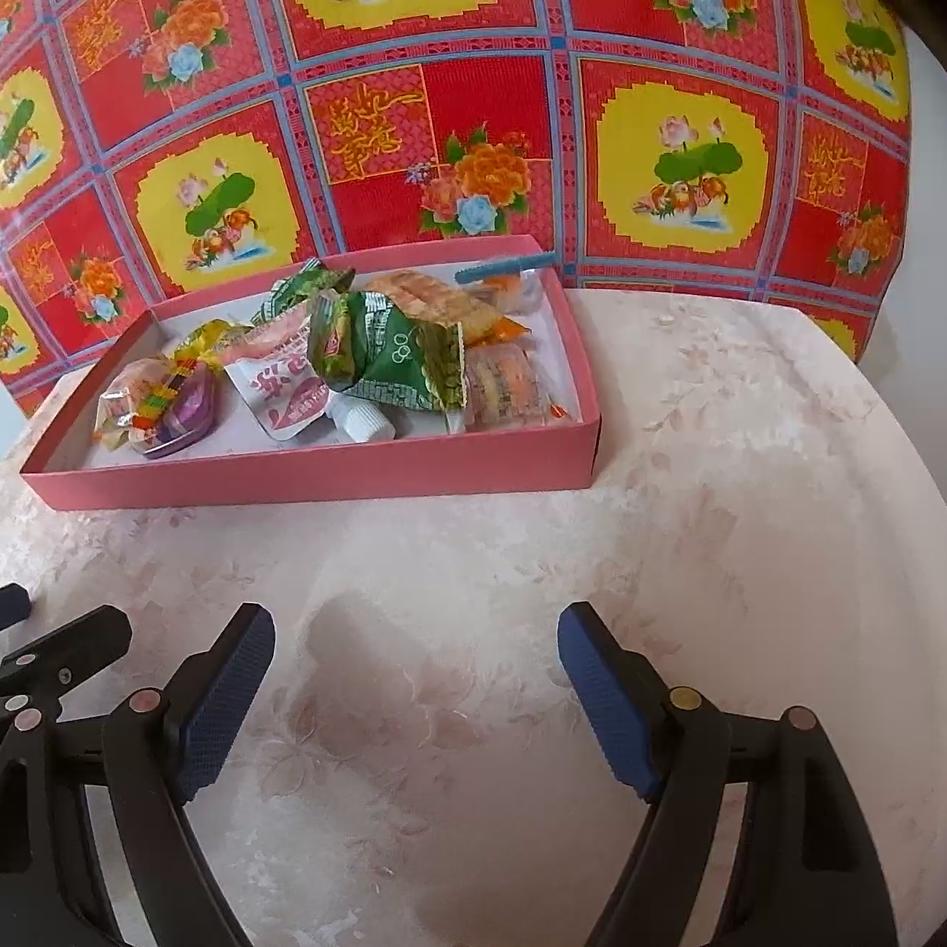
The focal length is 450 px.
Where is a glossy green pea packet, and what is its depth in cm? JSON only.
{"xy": [366, 350], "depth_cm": 15.5}
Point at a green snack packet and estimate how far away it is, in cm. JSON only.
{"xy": [314, 277], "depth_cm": 23.4}
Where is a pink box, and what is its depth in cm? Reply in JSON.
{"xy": [553, 455], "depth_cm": 13.6}
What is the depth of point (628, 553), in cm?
13.2
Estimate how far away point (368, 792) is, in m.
0.099
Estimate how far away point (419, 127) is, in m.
0.185
